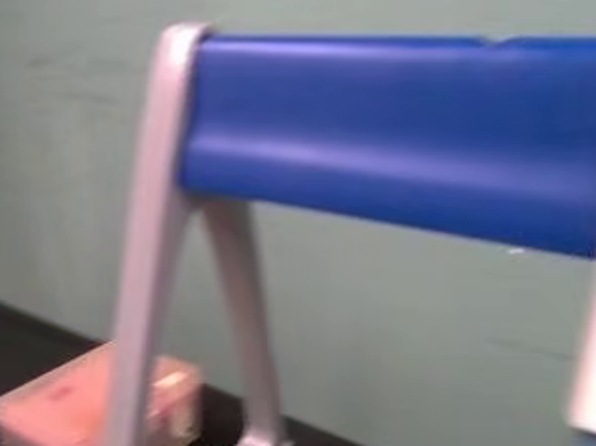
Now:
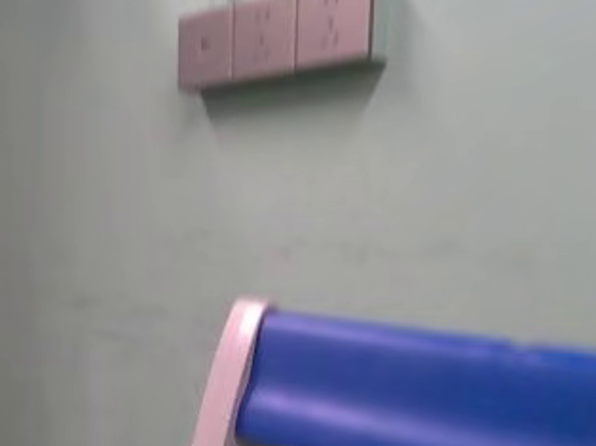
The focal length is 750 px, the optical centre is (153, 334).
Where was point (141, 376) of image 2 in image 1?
[110, 139]
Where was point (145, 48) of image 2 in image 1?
out of view
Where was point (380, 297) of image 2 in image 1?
[358, 17]
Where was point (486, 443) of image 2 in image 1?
[451, 163]
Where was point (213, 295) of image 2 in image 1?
hidden
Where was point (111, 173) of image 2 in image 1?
out of view
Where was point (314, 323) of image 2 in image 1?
[254, 42]
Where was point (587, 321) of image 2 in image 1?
[591, 19]
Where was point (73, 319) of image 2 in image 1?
[31, 84]
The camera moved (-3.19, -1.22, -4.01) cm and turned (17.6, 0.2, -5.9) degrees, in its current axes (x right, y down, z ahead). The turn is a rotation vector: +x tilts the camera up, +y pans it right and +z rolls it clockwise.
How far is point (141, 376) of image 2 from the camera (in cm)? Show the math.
In image 1: (110, 139)
Lens distortion: small
Corrected for the turn = (110, 139) rotated by (-17.6, -0.2, 5.9) degrees = (117, 370)
Disparity in x = 117 - 141 = -24 px
Pixels from centre = 117 - 153 = -36 px
Depth = (focal length * move right - pixels from centre * move ahead) / disparity = (750 * (-3.19) - (-36) * (-4.01)) / (-24) = (-2392.5 - 144.36) / (-24) = -2536.86 / (-24) = 105.7 cm
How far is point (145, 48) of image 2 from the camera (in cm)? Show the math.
In image 1: out of view, so can't triangulate
Depth ~ 98.3 cm
